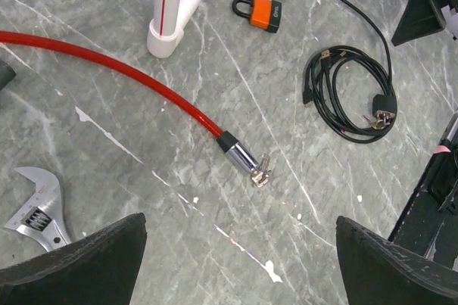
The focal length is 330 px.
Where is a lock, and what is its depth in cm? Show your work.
Pixel: (264, 17)
Edge pixels: (241, 16), (280, 16)
Span in pixels = 280 - 241 = 39 px
Actual span: about 5.8 cm
Distance = focal length * actual span / span in pixels = 330 * 5.8 / 39 = 49.1 cm
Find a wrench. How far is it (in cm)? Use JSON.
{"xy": [36, 221], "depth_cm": 33.1}
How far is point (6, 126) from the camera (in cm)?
35.1
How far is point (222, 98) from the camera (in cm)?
44.6
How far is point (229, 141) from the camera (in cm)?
41.3
